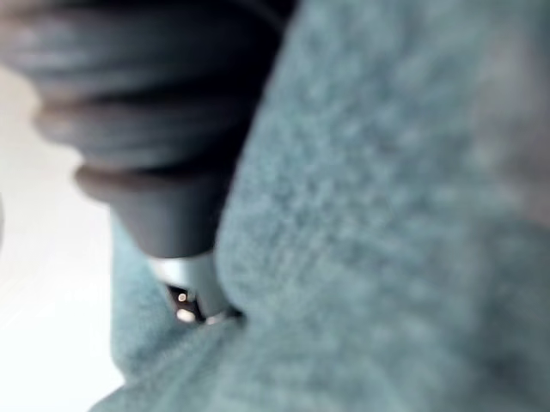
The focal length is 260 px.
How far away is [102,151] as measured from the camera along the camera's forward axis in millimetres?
61

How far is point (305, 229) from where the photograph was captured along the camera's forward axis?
68 millimetres

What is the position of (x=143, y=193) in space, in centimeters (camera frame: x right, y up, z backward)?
(-3.0, 0.5, -6.3)

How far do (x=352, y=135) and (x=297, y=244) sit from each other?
3.0 centimetres

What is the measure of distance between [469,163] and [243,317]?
0.226 feet

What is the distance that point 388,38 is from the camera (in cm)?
6.4

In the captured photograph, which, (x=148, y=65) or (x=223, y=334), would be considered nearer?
(x=148, y=65)

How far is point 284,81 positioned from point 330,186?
0.100ft

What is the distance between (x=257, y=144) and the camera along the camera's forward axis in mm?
74

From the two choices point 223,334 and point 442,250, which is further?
point 223,334

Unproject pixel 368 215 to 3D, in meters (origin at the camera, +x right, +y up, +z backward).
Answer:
(0.023, 0.000, -0.059)

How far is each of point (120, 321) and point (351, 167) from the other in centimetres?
10.1

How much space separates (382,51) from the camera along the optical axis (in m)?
0.065

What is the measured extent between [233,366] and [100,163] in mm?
57

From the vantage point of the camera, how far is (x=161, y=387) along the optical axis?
0.070 metres

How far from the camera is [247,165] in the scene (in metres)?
0.075

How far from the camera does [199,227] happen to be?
7.5 cm

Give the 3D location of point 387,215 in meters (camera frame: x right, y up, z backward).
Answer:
(0.026, 0.000, -0.057)

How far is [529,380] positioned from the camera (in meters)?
0.027
